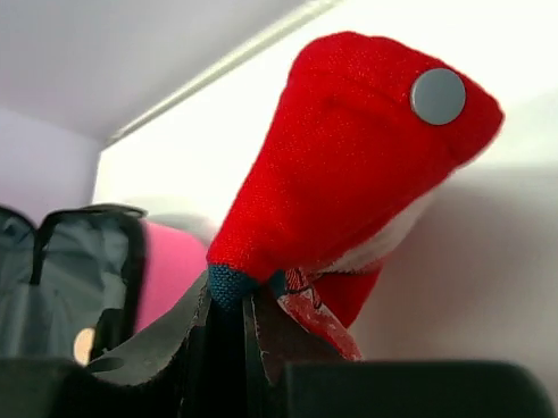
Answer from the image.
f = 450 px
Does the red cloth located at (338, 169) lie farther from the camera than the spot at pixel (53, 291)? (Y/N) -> N.
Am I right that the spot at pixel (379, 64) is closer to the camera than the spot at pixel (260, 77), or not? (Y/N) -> Y.
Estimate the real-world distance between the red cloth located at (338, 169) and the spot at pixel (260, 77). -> About 45.6 cm.
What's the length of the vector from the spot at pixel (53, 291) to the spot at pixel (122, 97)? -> About 35.5 cm.
